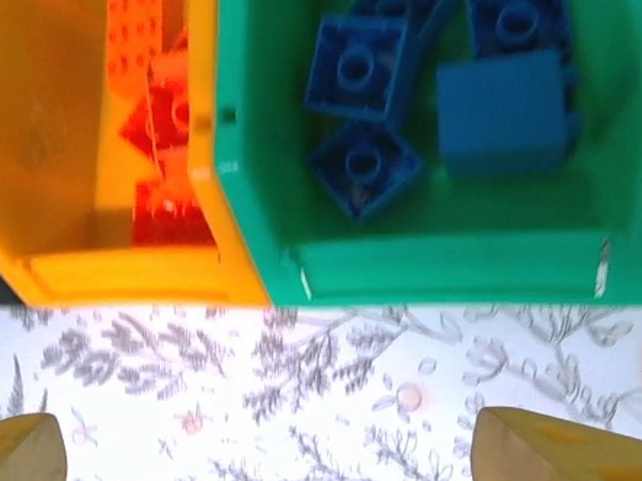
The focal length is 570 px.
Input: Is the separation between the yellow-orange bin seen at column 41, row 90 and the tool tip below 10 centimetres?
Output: no
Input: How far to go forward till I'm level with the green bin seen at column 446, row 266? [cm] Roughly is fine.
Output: 8 centimetres
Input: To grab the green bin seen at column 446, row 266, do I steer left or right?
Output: right
